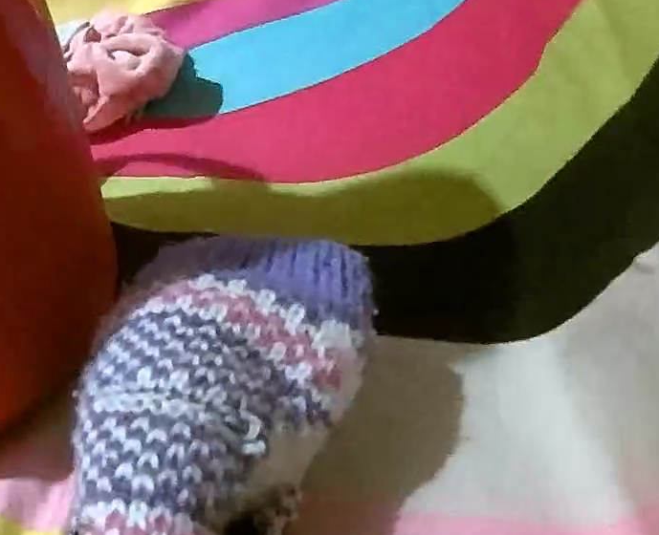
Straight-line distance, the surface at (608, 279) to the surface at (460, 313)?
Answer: 5.0 cm
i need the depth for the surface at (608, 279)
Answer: 17.0 cm
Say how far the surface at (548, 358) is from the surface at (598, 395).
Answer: 2.0 cm
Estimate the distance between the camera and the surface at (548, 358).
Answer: 16.8 cm
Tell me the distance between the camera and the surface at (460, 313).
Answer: 18.6 cm
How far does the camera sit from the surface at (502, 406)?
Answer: 16.0 cm
